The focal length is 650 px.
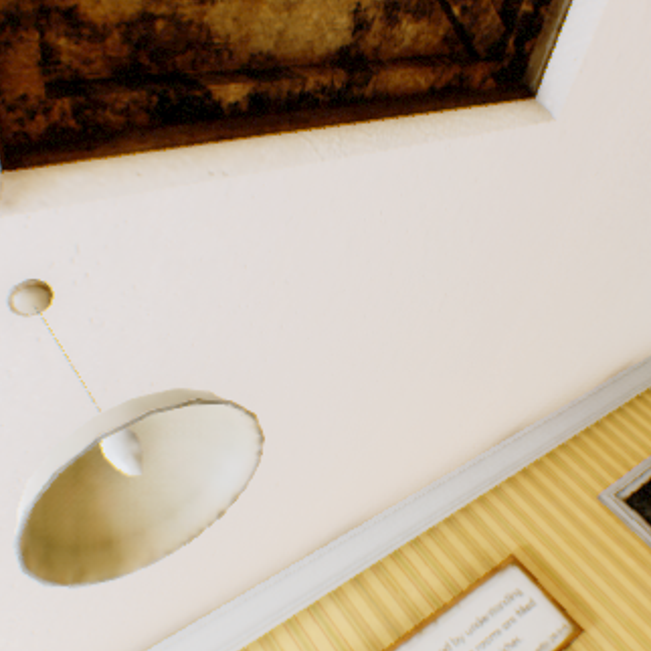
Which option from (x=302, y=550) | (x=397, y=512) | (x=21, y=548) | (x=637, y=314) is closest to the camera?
(x=21, y=548)

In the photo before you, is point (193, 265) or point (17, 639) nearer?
point (193, 265)

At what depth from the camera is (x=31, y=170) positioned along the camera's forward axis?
5.01ft

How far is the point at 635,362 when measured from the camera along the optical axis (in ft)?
18.9

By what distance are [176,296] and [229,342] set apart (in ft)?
1.06

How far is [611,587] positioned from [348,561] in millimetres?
1759

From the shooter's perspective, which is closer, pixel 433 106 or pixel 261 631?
pixel 433 106

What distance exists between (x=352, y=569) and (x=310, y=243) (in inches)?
96.9

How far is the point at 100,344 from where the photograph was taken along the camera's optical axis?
1.83 metres

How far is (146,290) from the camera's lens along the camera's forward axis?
1813 mm

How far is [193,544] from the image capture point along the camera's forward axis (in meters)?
2.88

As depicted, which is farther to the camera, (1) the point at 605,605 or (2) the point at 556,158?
(1) the point at 605,605

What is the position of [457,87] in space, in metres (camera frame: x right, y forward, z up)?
(0.47, 2.30, 0.83)

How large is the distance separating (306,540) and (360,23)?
2.72 metres

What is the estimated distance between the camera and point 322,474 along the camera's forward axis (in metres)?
3.23

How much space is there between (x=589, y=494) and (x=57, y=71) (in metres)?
4.39

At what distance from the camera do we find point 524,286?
3.28m

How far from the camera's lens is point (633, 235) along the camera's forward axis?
376 cm

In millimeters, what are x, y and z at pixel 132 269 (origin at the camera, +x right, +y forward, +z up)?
(-504, 1742, 141)

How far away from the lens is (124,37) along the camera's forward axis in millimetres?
1604

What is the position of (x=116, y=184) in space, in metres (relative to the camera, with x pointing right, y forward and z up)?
(-0.50, 1.59, 0.33)

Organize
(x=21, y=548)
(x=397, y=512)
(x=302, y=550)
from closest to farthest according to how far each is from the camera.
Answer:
(x=21, y=548)
(x=302, y=550)
(x=397, y=512)

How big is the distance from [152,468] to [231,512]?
5.19ft
